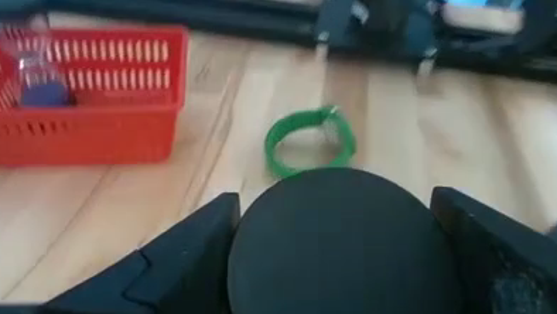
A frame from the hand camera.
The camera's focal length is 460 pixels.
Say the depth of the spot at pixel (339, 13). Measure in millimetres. 488 mm.
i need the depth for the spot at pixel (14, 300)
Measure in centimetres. 25.6 cm.
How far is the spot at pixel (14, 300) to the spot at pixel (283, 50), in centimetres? 32.4 cm.
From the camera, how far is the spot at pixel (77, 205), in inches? 12.0 in.
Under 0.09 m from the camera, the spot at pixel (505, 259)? Yes.
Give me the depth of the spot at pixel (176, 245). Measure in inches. 3.0 in.
